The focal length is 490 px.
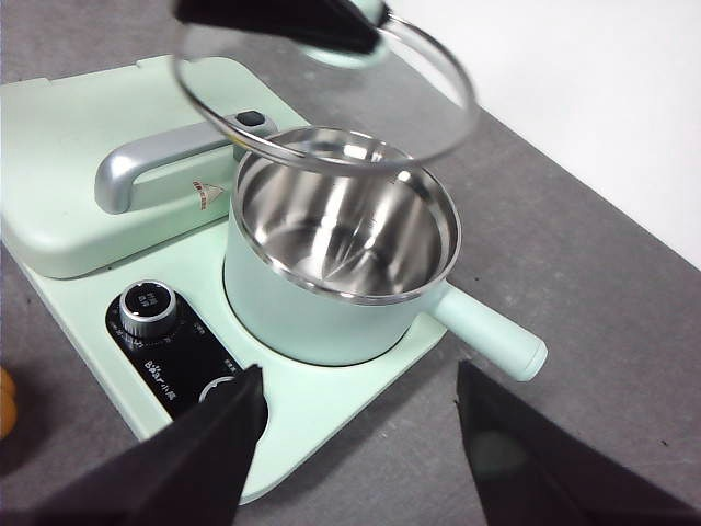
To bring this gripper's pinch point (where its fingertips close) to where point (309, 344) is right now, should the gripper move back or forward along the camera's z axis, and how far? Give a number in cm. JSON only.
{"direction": "forward", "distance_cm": 20.1}

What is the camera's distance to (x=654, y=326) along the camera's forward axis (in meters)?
0.555

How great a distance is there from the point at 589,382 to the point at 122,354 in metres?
0.410

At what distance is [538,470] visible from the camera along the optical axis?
0.077m

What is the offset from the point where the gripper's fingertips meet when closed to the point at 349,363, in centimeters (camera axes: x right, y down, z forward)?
(-0.7, 4.2, 22.4)

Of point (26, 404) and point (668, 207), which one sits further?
point (668, 207)

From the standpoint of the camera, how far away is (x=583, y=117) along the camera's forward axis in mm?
678

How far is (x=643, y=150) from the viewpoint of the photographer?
0.643 metres

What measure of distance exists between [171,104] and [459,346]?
0.334 m

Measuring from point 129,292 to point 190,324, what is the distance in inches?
1.71

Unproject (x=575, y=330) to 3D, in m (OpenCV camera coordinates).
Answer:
(0.226, 0.072, 0.517)

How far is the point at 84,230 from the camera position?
320 mm

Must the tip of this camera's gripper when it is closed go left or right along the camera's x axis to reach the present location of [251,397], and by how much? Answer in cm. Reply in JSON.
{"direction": "left", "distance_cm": 2.4}

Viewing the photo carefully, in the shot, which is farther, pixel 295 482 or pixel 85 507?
pixel 295 482

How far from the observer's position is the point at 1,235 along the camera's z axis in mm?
341

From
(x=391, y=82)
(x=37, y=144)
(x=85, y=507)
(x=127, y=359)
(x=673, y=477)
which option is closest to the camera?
(x=85, y=507)

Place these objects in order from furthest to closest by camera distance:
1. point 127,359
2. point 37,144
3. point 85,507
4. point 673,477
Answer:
point 673,477 > point 37,144 > point 127,359 > point 85,507

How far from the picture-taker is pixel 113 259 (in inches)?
13.45

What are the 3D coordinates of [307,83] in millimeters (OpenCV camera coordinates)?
(-71, -244, 679)

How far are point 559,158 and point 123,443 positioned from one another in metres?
0.656

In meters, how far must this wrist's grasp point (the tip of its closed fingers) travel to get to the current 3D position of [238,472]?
0.036

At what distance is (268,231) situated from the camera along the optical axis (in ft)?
1.183

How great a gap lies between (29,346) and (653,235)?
2.357 ft

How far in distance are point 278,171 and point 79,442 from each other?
0.223 metres

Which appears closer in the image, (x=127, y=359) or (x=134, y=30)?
(x=127, y=359)

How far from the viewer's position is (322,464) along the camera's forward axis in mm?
358

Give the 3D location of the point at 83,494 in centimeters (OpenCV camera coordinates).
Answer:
(-3.9, 3.3, 7.0)
